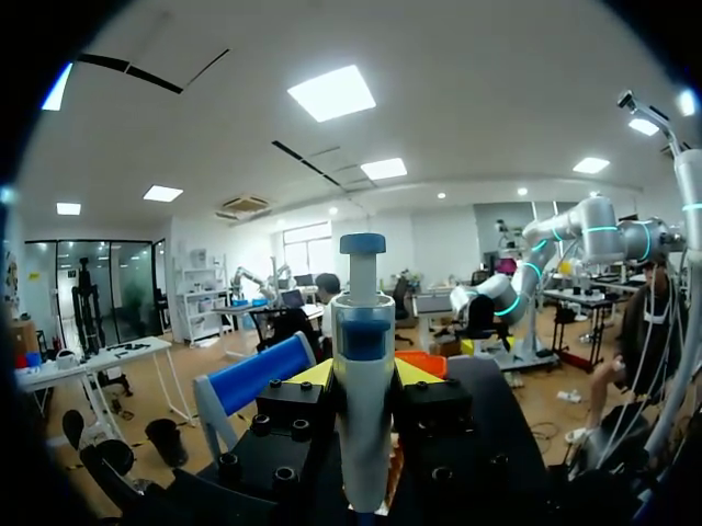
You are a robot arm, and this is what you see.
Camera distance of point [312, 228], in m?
6.104 metres

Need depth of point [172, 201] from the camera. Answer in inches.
113.4 inches

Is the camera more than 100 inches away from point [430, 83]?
no

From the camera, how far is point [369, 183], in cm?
388.7 centimetres

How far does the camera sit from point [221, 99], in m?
1.244 metres

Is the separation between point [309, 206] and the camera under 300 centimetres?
no

